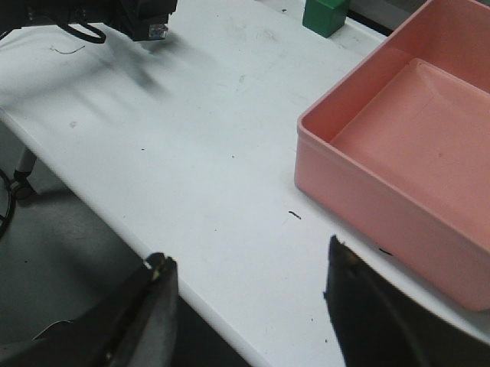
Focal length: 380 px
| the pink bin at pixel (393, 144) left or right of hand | right |
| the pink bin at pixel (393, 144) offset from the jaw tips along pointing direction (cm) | 34.4 |
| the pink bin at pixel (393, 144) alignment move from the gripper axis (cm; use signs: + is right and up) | [17.7, -5.6] |
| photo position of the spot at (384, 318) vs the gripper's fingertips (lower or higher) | lower |
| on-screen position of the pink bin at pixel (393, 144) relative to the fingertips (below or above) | above |
